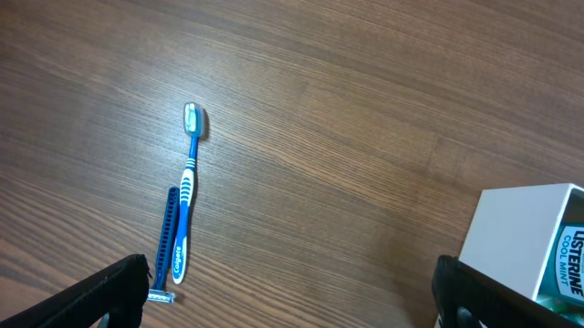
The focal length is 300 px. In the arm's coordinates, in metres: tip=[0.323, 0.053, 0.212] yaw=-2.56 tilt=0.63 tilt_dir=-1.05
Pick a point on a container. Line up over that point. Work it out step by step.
Container: pixel (516, 238)
Where the gripper would land: (282, 231)
Gap right in the picture ≈ 0.203 m
Gap up in the picture ≈ -0.002 m
Picture right, in the arm's axes = (cos(yaw), sin(yaw)) = (cos(-2.56), sin(-2.56)) = (-0.836, -0.549)
Picture up, in the arm's axes = (-sin(yaw), cos(yaw)) = (0.549, -0.836)
Move = gap right × picture right + gap up × picture up = 0.203 × (-0.836, -0.549) + (-0.002) × (0.549, -0.836) = (-0.171, -0.110) m
Target = tip + move = (0.323, 0.053) + (-0.171, -0.110) = (0.152, -0.057) m
Length of the move = √((-0.171)² + (-0.110)²) = 0.203 m
Lined up before moving (within 0.02 m)? 0.203 ≥ 0.02, so no
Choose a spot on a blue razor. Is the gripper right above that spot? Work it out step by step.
Blue razor: pixel (166, 246)
Where the gripper would land: (282, 231)
Gap right in the picture ≈ -0.118 m
Gap up in the picture ≈ -0.016 m
Picture right, in the arm's axes = (cos(yaw), sin(yaw)) = (cos(-2.56), sin(-2.56)) = (-0.836, -0.549)
Picture up, in the arm's axes = (-sin(yaw), cos(yaw)) = (0.549, -0.836)
Move = gap right × picture right + gap up × picture up = -0.118 × (-0.836, -0.549) + (-0.016) × (0.549, -0.836) = (0.090, 0.078) m
Target = tip + move = (0.323, 0.053) + (0.090, 0.078) = (0.413, 0.131) m
Length of the move = √(0.090² + 0.078²) = 0.119 m
Lined up (within 0.02 m)? 0.119 ≥ 0.02, so no
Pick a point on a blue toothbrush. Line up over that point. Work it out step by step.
Blue toothbrush: pixel (187, 192)
Where the gripper would land: (282, 231)
Gap right in the picture ≈ -0.099 m
Gap up in the picture ≈ 0.040 m
Picture right, in the arm's axes = (cos(yaw), sin(yaw)) = (cos(-2.56), sin(-2.56)) = (-0.836, -0.549)
Picture up, in the arm's axes = (-sin(yaw), cos(yaw)) = (0.549, -0.836)
Move = gap right × picture right + gap up × picture up = -0.099 × (-0.836, -0.549) + 0.040 × (0.549, -0.836) = (0.105, 0.021) m
Target = tip + move = (0.323, 0.053) + (0.105, 0.021) = (0.428, 0.074) m
Length of the move = √(0.105² + 0.021²) = 0.107 m
Lined up before moving (within 0.02 m)? 0.107 ≥ 0.02, so no
